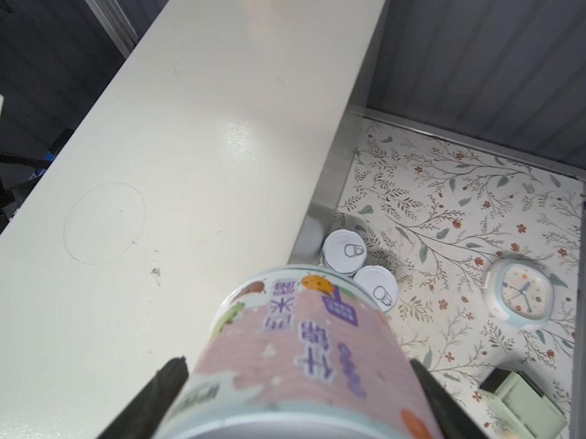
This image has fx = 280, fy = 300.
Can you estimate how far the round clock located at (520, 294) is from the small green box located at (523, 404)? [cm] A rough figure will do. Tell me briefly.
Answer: It comes to 16 centimeters.
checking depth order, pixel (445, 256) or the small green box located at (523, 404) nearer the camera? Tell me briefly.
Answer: The small green box located at (523, 404), I think.
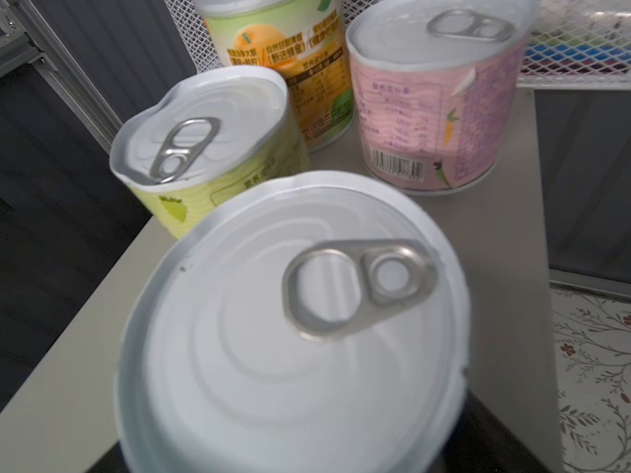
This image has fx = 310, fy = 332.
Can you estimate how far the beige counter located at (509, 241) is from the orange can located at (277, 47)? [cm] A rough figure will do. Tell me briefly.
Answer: It comes to 14 centimeters.
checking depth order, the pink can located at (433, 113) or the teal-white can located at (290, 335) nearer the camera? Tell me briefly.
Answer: The teal-white can, I think.
